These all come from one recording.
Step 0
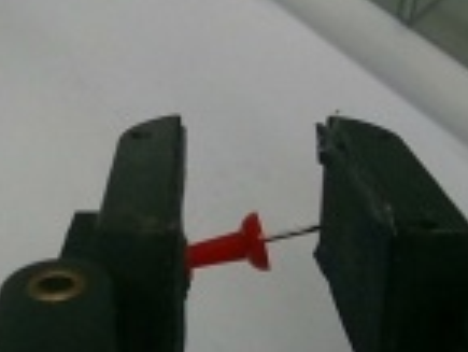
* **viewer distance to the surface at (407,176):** 8.0cm
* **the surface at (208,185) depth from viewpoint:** 19.1cm
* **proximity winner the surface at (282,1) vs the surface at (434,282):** The surface at (434,282)
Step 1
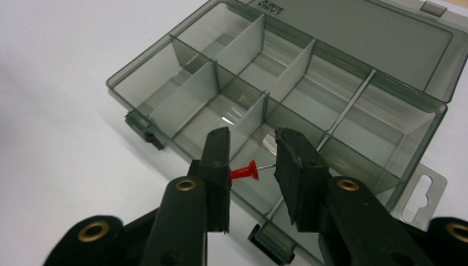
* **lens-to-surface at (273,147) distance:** 18.7cm
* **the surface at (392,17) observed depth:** 24.1cm
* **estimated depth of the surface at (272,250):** 13.2cm
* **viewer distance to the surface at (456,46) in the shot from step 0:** 20.1cm
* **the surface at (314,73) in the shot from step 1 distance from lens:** 21.3cm
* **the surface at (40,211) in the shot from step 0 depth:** 19.0cm
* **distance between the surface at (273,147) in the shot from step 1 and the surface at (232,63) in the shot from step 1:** 7.7cm
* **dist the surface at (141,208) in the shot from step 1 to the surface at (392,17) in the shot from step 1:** 29.2cm
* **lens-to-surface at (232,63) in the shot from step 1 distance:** 20.1cm
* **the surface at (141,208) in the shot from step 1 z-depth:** 17.2cm
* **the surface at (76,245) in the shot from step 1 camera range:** 5.0cm
